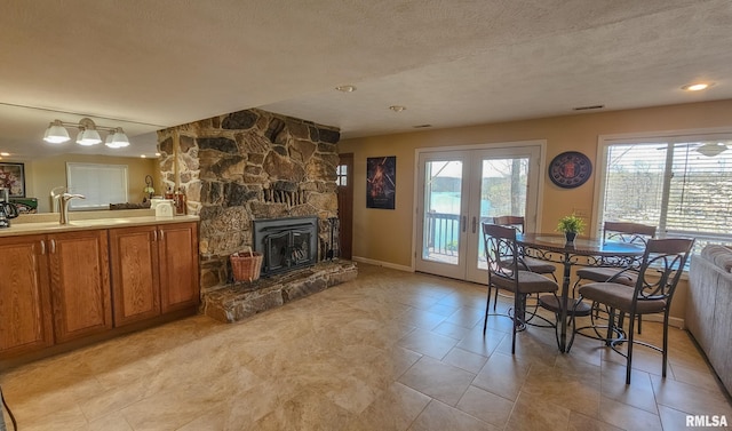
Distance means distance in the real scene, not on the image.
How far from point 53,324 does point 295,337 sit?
6.13 ft

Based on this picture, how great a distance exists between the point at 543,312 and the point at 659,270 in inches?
47.2

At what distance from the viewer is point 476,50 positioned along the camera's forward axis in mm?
1493

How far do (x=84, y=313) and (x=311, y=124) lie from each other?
309 cm

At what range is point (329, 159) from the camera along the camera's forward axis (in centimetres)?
461

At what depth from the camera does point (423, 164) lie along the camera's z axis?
4.91 meters

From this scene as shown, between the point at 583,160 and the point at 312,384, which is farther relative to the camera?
the point at 583,160

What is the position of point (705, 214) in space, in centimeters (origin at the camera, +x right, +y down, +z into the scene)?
(334, -1, 314)

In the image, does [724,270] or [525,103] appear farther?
[525,103]

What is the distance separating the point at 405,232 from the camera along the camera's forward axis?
5.19 metres

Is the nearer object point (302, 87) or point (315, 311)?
point (302, 87)

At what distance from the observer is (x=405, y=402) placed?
2.00 m

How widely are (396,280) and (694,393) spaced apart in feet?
10.1

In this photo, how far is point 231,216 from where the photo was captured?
3.53 meters

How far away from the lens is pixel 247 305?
327cm

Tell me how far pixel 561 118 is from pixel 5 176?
545 cm

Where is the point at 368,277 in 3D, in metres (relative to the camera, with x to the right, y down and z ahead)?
(0.04, 0.93, 4.80)

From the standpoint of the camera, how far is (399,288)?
4297 millimetres

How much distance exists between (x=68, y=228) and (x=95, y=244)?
228mm

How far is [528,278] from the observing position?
9.18 ft

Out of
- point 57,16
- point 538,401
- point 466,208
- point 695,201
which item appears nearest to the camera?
point 57,16

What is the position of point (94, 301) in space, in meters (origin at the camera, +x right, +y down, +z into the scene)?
(-2.29, 0.72, 2.69)

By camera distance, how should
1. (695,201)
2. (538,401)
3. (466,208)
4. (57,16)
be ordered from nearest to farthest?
1. (57,16)
2. (538,401)
3. (695,201)
4. (466,208)
